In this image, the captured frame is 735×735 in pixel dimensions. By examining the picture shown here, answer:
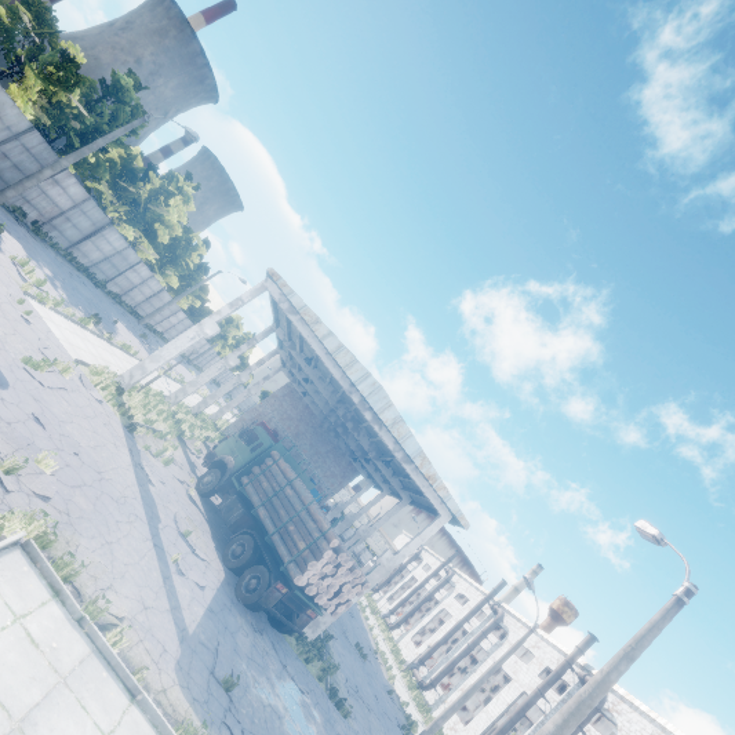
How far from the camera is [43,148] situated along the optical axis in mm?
22552

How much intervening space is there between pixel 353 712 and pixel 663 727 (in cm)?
1927

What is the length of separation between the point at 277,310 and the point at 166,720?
19342mm

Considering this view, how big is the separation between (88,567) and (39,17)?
26848mm

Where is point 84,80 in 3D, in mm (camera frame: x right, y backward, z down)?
(-14698, -23632, -14763)

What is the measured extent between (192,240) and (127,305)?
11.2 meters

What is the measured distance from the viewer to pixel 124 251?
33705mm

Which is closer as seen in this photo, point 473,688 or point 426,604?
point 473,688

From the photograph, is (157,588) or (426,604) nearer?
(157,588)

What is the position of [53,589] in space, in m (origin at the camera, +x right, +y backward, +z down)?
(-4.93, -6.61, 3.50)

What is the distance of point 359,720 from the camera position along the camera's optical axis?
16160 millimetres

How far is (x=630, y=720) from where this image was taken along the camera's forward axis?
24777mm

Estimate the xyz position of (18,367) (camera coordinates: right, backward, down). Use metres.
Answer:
(-8.96, -11.18, 0.04)

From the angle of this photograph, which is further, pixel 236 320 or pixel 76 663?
pixel 236 320

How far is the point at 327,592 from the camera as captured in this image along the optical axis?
1415 centimetres

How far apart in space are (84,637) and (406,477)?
57.5 feet

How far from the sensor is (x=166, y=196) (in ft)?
105

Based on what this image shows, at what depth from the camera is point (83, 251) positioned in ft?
100

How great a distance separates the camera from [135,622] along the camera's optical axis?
7930 millimetres

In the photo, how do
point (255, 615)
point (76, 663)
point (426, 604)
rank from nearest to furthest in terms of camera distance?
point (76, 663)
point (255, 615)
point (426, 604)

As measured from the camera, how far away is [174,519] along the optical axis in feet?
44.5

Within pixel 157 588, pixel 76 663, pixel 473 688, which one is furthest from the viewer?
pixel 473 688

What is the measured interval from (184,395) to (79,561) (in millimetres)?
18317
